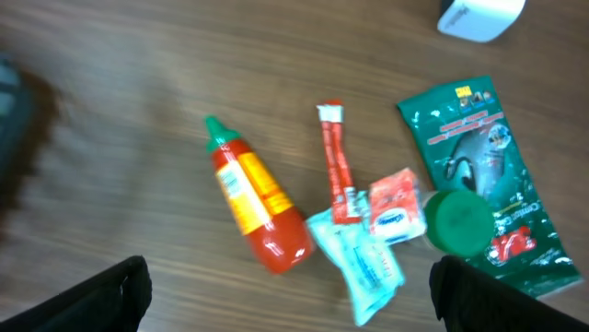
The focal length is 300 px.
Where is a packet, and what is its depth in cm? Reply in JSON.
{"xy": [398, 225], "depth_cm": 29.8}
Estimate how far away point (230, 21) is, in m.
0.381
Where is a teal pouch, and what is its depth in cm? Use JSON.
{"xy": [361, 254], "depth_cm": 32.9}
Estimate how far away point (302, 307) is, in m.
0.339
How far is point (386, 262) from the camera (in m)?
0.338
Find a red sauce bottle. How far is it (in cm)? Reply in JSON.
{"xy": [269, 218], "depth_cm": 29.3}
